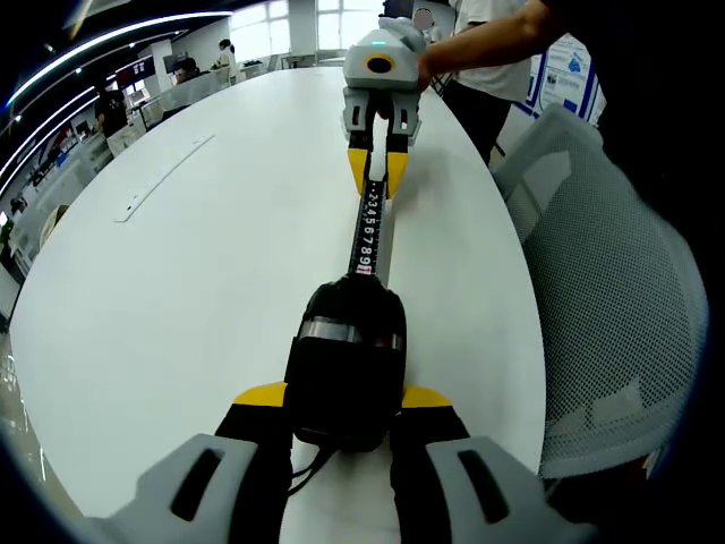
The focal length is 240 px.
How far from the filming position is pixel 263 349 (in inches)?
6.50

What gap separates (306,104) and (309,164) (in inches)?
14.90

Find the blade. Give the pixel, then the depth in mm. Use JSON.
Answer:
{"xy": [368, 232], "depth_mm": 200}

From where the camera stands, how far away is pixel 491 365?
6.27 inches

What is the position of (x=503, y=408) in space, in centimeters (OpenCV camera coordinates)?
(11.9, 10.3, 13.8)

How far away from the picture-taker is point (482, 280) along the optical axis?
206 millimetres

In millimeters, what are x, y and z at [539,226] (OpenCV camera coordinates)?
(300, -80, 288)

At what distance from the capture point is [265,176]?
0.296 m

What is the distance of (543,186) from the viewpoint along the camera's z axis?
3.748 feet

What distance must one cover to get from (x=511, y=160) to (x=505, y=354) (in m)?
0.332

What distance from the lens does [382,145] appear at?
35.6cm

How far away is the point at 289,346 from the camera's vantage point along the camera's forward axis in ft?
0.550

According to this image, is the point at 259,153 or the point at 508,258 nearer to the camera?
the point at 508,258

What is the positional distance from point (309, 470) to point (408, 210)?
0.859ft

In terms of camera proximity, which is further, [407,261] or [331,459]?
[407,261]

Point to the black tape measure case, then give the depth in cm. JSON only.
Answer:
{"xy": [346, 367], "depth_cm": 8.8}

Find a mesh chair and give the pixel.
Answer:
(612, 307)

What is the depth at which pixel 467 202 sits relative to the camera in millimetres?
276

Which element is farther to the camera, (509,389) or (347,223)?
(347,223)

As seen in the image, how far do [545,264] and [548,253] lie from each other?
18mm
